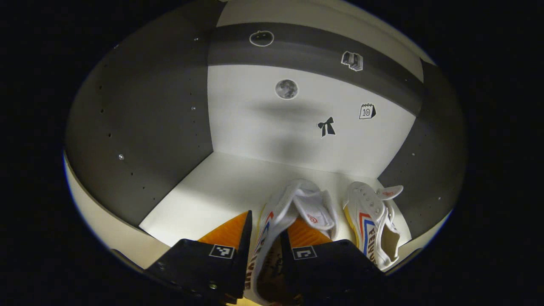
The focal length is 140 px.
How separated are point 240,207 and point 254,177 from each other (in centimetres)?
9.3

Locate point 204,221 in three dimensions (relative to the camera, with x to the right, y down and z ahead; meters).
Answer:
(-0.095, 0.111, 0.156)

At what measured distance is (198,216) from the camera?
0.528 ft

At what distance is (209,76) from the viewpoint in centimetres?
21.6

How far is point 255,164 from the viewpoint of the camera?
332mm

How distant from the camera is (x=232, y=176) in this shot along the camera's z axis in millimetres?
275

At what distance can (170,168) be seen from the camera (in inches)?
7.32

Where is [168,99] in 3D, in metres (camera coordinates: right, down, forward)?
(-0.153, -0.092, 0.143)

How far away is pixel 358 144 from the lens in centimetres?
27.6

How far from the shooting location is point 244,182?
0.261 meters

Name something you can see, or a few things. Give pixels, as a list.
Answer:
- cabinet (140, 127)

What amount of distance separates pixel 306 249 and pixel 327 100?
259 millimetres

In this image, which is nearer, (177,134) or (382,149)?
(177,134)

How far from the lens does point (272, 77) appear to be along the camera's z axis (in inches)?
8.31

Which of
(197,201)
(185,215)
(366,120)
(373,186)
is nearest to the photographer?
(185,215)

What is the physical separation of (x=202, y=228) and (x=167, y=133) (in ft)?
0.555

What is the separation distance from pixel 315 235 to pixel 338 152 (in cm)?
26.6

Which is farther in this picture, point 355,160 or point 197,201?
point 355,160
